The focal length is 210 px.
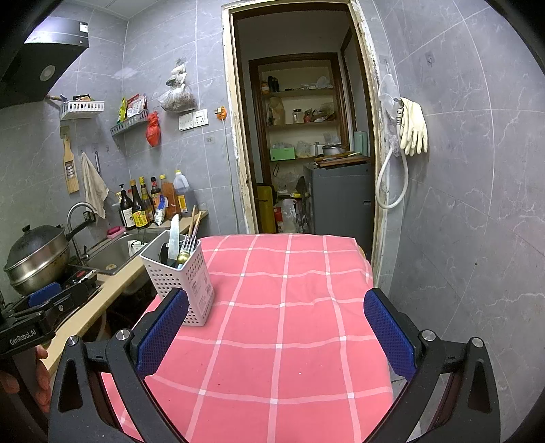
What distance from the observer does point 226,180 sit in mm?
1044

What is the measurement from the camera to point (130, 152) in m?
1.028

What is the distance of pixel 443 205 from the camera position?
579 millimetres

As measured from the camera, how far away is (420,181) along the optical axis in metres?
0.734

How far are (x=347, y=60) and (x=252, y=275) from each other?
210.7 cm

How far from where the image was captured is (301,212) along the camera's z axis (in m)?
2.056

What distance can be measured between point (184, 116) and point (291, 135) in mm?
1462

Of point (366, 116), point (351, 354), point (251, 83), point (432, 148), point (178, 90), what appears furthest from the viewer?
point (251, 83)

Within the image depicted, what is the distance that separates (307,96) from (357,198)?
55.38 inches

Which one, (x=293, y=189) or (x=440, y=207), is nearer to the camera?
(x=440, y=207)

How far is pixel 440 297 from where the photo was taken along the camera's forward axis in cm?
59.0

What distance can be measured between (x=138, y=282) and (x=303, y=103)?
224.1 cm

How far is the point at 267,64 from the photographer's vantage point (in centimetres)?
173.9

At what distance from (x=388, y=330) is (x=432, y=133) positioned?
849mm

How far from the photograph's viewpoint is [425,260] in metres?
0.727

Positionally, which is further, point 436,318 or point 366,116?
point 366,116

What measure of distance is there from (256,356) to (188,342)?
0.130 m

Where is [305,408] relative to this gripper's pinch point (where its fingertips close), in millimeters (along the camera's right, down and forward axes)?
(40, 199, 69)

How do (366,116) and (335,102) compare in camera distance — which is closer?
(366,116)

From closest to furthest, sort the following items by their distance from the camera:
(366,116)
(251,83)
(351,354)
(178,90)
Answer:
(351,354) → (178,90) → (366,116) → (251,83)

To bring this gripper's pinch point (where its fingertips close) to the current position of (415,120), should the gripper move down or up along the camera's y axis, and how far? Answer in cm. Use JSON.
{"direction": "up", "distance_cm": 46.2}

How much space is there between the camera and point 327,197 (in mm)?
1370

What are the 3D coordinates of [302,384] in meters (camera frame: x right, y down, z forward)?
(0.040, 0.220, 0.237)

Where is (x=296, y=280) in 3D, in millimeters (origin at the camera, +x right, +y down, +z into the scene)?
(51, 119, 476)

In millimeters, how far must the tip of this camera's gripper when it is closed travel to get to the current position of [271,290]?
336

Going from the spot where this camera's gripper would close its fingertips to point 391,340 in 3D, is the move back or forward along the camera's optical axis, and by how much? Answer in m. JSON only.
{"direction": "back", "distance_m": 0.056}

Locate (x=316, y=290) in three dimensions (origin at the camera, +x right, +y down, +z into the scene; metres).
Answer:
(0.091, 0.131, 0.433)
